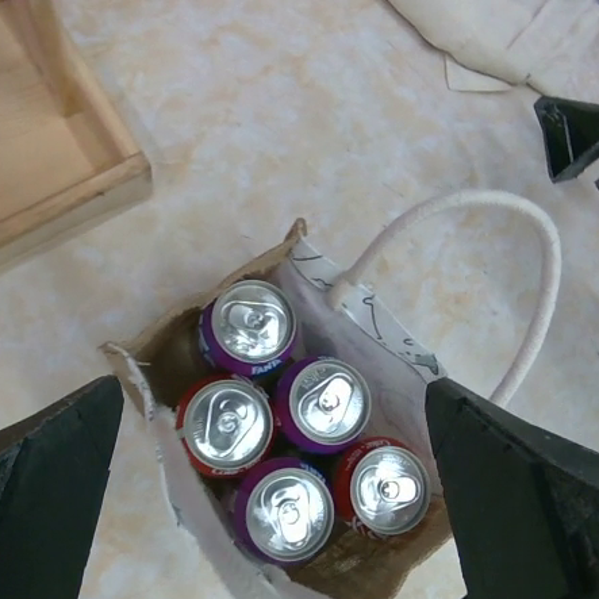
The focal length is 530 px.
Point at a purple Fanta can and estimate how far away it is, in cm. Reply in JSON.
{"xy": [283, 507], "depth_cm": 31.7}
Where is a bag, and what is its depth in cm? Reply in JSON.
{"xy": [346, 580], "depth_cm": 35.1}
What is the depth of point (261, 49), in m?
0.512
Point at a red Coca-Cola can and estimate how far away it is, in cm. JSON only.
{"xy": [379, 479], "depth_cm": 33.1}
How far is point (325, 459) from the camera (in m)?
0.350
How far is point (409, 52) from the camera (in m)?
0.545
